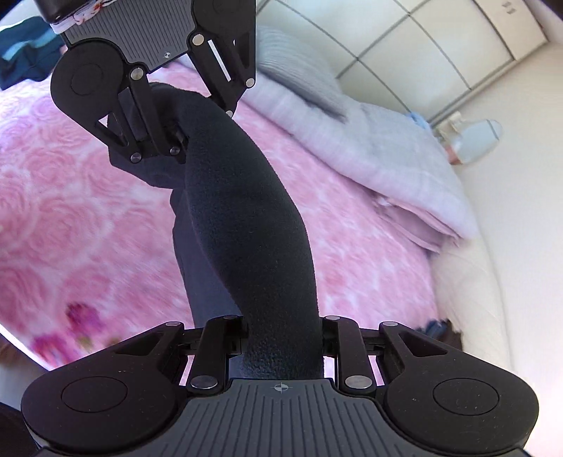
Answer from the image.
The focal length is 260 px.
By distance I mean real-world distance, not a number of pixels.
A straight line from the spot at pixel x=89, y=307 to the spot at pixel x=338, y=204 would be 72.4 cm long.
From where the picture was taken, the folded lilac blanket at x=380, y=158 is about 88.2 cm away.
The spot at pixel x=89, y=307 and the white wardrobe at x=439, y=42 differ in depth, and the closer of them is the spot at pixel x=89, y=307.
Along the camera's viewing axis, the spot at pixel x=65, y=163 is 33.5 cm out.
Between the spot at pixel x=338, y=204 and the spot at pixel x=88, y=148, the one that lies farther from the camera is the spot at pixel x=338, y=204.
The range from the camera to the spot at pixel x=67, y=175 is 32.9 cm.
